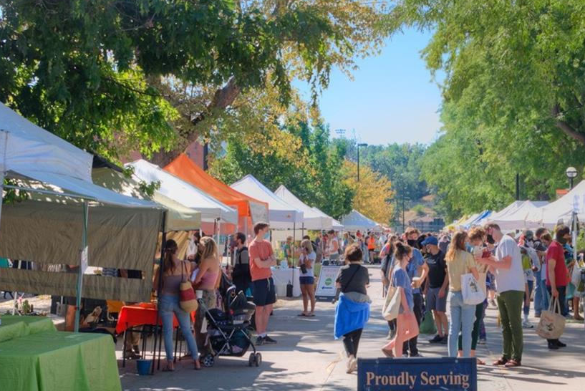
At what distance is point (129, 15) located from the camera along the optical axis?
12.1 metres

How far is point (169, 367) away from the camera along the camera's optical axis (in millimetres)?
13513

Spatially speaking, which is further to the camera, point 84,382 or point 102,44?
point 102,44

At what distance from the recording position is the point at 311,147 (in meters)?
76.4

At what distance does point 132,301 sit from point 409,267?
4.32 m

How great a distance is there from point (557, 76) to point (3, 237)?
75.0 ft

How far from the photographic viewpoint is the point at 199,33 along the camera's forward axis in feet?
39.4

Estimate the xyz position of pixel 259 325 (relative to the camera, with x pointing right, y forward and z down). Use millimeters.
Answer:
(-550, 16738, 2213)

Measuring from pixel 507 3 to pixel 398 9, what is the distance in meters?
2.06

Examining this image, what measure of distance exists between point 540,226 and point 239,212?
17.3 meters

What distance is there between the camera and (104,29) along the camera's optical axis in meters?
11.6

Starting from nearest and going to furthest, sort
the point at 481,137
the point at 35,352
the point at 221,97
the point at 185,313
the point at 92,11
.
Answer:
the point at 35,352 → the point at 92,11 → the point at 185,313 → the point at 221,97 → the point at 481,137

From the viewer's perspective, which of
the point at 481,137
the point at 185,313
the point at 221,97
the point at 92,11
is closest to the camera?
the point at 92,11

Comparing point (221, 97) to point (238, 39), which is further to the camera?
point (221, 97)

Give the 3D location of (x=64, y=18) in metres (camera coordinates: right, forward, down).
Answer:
(-2.58, 11.49, -2.02)

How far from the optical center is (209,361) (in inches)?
550

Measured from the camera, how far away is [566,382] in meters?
11.7

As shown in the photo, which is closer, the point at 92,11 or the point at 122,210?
the point at 92,11

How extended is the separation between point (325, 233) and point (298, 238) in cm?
1777

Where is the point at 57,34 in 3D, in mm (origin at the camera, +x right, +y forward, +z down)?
(-2691, 11607, -1863)

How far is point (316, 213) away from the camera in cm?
3267

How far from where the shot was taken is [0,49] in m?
11.8

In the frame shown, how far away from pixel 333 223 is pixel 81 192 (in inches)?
914
